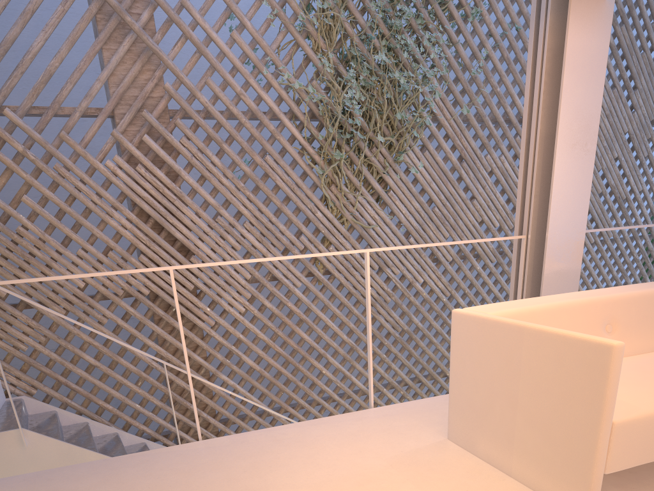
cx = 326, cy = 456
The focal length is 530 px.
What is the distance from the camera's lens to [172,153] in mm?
2508

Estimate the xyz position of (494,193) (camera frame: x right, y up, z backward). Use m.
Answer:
(1.07, 1.67, -3.34)

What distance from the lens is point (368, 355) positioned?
1.67 m

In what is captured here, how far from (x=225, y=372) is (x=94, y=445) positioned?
222 cm

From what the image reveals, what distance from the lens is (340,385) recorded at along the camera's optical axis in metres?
3.29

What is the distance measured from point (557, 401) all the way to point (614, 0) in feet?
4.09

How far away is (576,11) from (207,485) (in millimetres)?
1588

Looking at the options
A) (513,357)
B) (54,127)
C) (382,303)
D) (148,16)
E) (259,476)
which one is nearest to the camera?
(513,357)

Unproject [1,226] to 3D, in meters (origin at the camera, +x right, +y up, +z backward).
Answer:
(-1.39, 0.99, -2.25)

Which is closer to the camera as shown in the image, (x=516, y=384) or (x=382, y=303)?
(x=516, y=384)

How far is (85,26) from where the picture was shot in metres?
2.21

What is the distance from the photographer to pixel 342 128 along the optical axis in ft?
9.29

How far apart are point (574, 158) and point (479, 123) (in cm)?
209

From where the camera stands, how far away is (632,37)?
3419 mm

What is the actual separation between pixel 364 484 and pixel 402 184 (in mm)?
2453

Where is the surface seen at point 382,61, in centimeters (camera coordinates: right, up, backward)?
(29, 205, -272)

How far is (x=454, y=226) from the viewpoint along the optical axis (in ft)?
10.8

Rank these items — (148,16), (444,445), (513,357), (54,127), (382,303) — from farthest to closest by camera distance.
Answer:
(54,127), (382,303), (148,16), (444,445), (513,357)

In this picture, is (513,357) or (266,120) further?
(266,120)

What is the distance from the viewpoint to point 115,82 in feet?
7.67

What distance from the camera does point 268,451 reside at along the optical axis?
4.75ft

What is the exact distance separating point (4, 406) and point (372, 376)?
5.68 feet

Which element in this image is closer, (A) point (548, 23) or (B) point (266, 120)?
(A) point (548, 23)
